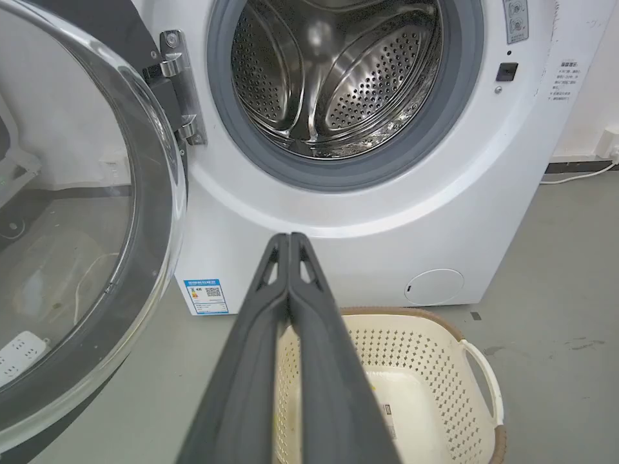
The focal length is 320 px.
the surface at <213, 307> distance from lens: 63.7 centimeters
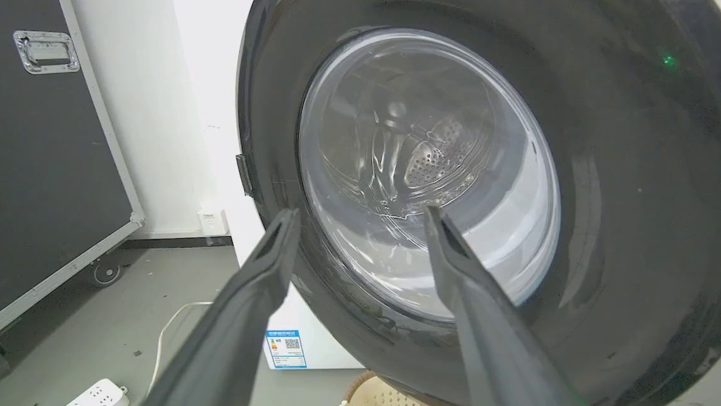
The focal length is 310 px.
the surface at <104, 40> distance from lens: 91.2 centimeters
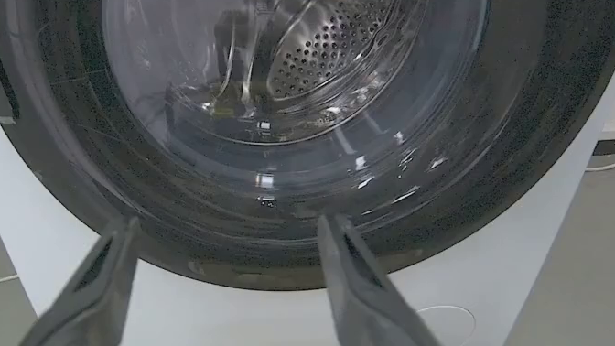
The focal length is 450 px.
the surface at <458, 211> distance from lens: 42.9 centimeters
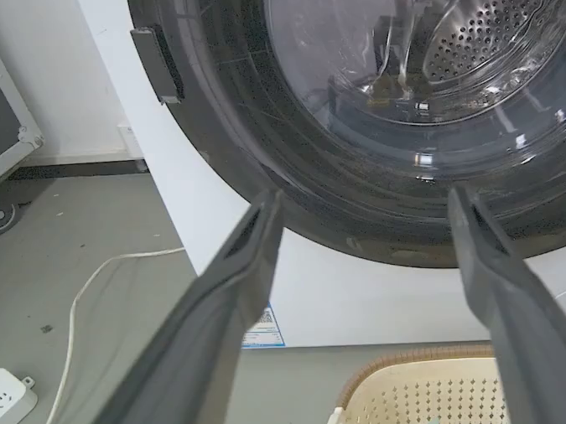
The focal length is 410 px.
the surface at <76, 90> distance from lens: 107.8 centimeters
